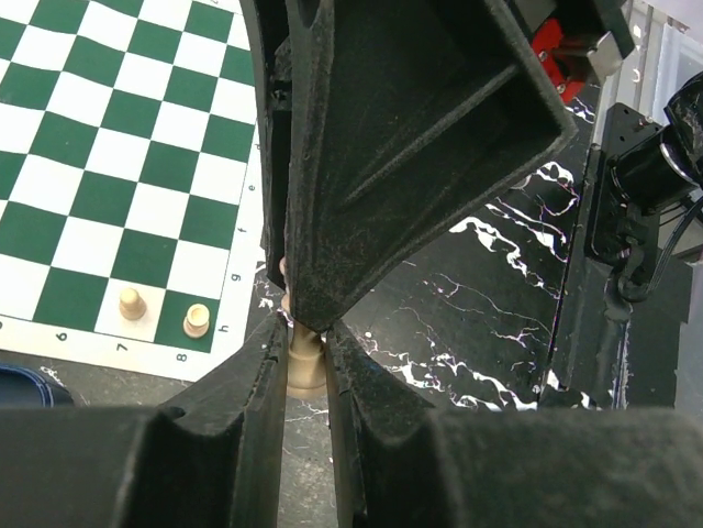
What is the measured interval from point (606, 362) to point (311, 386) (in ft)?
1.160

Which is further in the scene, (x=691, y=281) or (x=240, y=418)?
(x=691, y=281)

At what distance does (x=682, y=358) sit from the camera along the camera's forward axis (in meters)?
0.439

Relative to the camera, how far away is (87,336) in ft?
0.928

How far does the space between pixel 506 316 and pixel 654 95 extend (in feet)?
1.192

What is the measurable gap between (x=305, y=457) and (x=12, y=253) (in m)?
0.229

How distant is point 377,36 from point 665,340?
45.0cm

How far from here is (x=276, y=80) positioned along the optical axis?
11.9 cm

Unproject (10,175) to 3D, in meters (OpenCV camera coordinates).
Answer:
(-0.229, -0.059, 0.300)

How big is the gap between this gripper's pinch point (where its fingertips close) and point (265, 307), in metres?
0.187

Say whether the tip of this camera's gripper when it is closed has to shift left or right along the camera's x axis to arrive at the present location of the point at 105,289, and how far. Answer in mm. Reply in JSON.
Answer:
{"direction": "left", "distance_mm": 145}

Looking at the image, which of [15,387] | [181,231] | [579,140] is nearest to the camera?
[15,387]

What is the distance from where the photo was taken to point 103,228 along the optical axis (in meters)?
0.309

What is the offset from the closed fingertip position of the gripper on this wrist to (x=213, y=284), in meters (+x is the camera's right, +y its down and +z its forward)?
(-0.081, -0.005, 0.173)

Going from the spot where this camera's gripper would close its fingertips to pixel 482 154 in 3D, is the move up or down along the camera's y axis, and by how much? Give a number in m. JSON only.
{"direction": "up", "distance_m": 0.046}

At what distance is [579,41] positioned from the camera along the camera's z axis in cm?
10.7

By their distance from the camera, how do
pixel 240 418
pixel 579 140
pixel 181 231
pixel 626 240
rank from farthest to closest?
pixel 579 140, pixel 626 240, pixel 181 231, pixel 240 418

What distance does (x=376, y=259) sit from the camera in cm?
12.3

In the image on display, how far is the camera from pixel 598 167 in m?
0.486

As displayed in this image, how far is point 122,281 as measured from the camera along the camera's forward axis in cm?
30.2

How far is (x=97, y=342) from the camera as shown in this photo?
0.284 meters

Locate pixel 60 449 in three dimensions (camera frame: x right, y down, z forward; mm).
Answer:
(-19, 12, 30)

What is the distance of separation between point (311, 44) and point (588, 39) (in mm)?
61

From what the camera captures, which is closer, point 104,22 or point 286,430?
point 286,430

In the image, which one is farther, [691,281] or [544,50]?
[691,281]

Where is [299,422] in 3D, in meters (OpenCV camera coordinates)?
(-0.035, 0.105, 0.310)

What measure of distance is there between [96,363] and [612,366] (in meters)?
0.397
